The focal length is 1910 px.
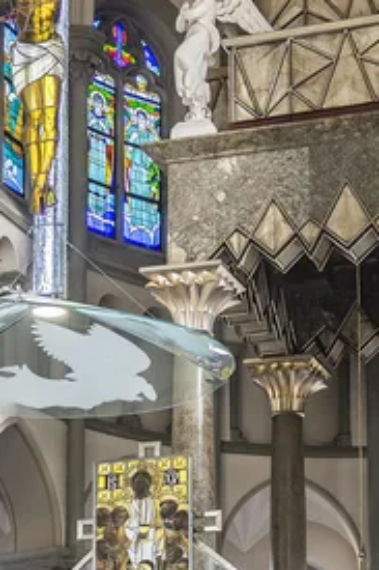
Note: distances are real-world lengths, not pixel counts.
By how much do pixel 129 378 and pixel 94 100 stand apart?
13.2m

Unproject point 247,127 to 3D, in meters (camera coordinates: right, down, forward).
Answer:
(0.55, -1.49, 18.28)

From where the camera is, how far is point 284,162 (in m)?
18.0

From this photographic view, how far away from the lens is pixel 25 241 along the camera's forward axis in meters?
23.6

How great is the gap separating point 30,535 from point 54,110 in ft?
43.9

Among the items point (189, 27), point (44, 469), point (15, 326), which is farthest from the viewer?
point (44, 469)

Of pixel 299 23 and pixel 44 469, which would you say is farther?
pixel 44 469

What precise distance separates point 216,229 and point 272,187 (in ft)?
2.15

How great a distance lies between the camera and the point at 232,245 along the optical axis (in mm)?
17914

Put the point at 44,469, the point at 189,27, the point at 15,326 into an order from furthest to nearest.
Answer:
the point at 44,469, the point at 189,27, the point at 15,326

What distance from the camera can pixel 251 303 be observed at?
19411 millimetres

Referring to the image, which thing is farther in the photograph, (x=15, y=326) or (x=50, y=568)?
(x=50, y=568)

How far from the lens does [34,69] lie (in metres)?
11.5

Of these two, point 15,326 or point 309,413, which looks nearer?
point 15,326

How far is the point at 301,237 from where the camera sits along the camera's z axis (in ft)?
58.0

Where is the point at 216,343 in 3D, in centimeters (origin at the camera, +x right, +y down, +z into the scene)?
(16, 35, 1159)

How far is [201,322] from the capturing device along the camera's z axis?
17936 millimetres

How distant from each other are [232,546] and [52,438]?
4476 mm

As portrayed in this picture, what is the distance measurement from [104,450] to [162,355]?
1245 centimetres

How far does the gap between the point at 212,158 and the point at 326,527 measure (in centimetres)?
1094

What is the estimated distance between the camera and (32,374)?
12.8m

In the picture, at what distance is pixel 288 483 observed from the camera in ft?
68.1

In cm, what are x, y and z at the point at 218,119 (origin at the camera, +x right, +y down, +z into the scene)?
(29, -166, 1931)
